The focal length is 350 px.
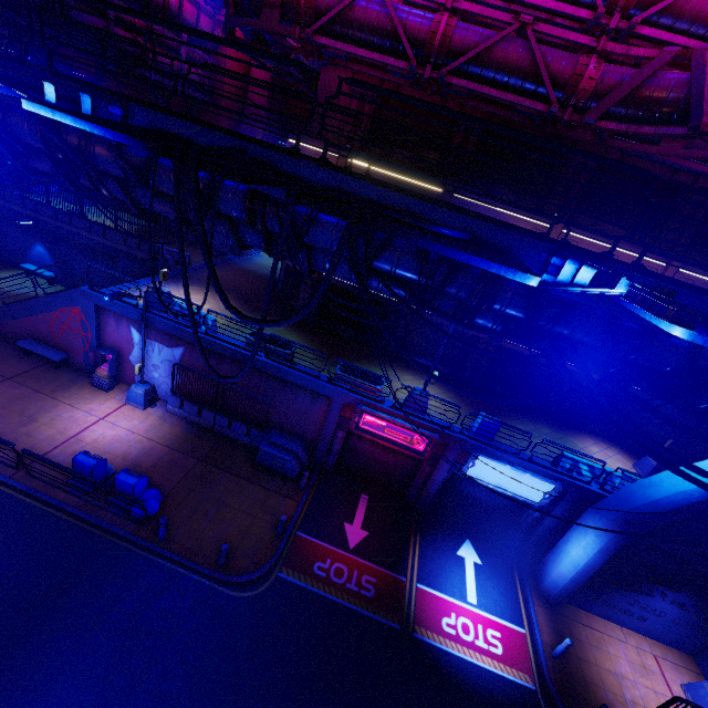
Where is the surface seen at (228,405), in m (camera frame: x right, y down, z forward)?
(-6.16, 2.52, 17.38)

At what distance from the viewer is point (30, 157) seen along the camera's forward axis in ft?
29.2

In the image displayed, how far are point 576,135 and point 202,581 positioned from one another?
2122 centimetres

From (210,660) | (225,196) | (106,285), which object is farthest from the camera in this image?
(106,285)

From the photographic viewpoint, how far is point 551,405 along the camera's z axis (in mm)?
19469

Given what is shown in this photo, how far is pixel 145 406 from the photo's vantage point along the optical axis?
1727cm

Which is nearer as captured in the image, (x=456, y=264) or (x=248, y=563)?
(x=456, y=264)

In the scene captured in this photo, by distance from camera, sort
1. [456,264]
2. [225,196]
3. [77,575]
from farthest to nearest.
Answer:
[77,575] → [225,196] → [456,264]

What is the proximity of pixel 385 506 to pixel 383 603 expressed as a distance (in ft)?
14.2

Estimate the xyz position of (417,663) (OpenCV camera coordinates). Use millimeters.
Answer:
(2072, 10072, 11531)

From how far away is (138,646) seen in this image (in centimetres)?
991

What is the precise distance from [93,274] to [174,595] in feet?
70.9

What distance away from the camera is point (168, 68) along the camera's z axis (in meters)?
20.2

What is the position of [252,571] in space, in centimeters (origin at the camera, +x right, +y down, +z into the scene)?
(-352, 756, 1231)

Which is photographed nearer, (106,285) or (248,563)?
(248,563)

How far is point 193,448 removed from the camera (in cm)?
1611

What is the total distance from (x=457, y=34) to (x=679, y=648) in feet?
81.6

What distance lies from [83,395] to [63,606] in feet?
32.0

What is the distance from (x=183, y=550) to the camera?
12250 mm

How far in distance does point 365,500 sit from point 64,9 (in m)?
24.4

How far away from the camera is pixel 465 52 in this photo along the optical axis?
1213 cm

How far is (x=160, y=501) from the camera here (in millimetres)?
13336

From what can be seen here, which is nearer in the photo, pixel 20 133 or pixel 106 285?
pixel 20 133
